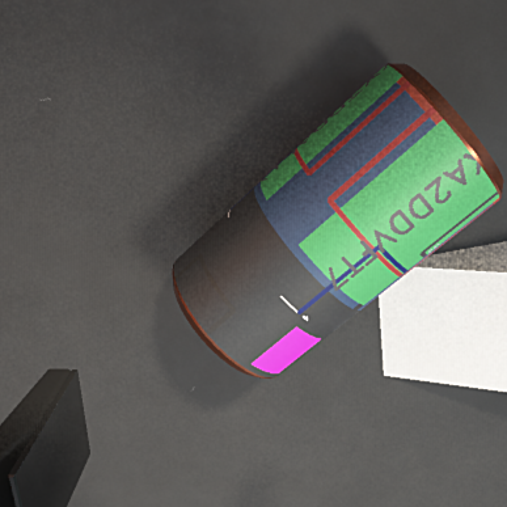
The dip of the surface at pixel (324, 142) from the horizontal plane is 77 deg.
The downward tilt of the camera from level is 63 deg.
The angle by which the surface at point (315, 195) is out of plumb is 42 deg.
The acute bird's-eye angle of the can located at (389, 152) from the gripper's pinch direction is 43 deg.
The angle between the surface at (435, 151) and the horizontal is 21 deg.
